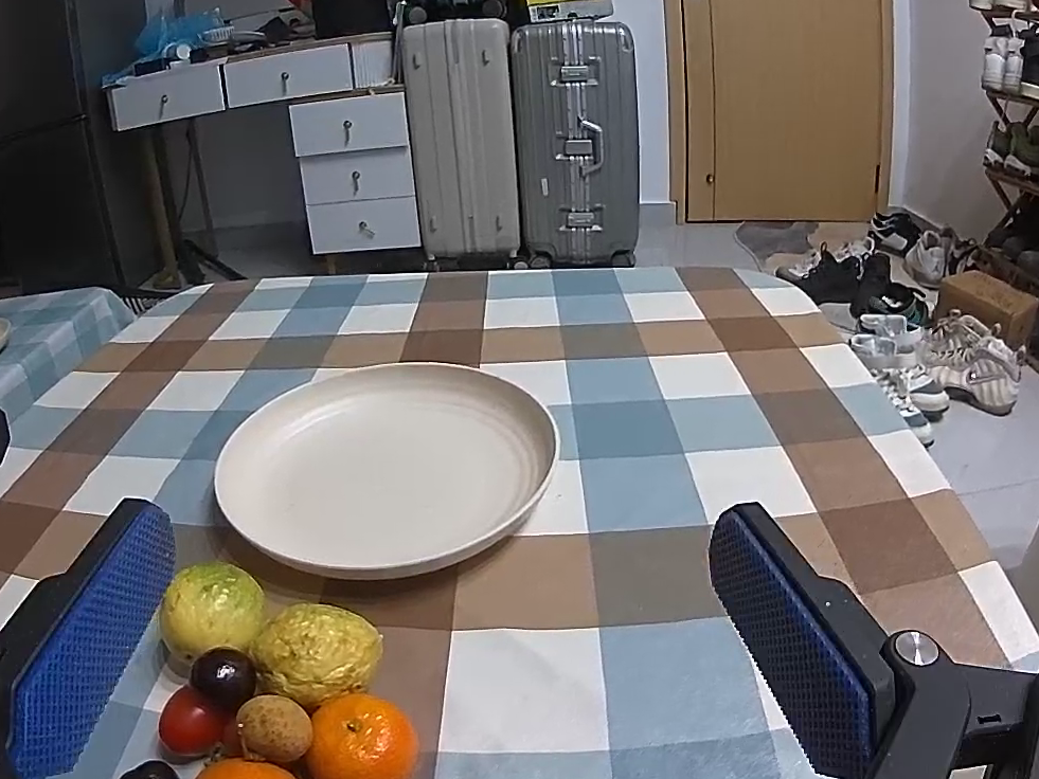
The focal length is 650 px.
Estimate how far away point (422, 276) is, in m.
0.74
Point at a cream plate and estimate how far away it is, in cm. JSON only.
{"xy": [397, 469], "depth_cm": 40.7}
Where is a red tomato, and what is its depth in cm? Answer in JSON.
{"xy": [191, 723], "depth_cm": 21.2}
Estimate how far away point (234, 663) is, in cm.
22.4
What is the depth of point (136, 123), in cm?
209.6
